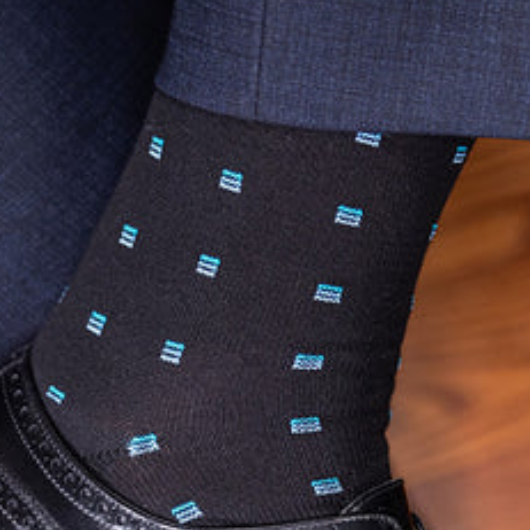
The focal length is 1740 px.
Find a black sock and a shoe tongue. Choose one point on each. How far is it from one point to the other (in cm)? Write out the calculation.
Black sock: at (244, 317), depth ≈ 49.7 cm
Shoe tongue: at (384, 505), depth ≈ 52.5 cm
Gap in the image plane ≈ 6.9 cm
Depth gap = 52.5 - 49.7 = 2.8 cm
Straight-line distance = √(gap in the image plane² + depth gap²) = √(6.9² + 2.8²) = 7.4 cm
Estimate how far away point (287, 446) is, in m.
0.512
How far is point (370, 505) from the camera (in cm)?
52.1
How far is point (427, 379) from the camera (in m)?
0.629
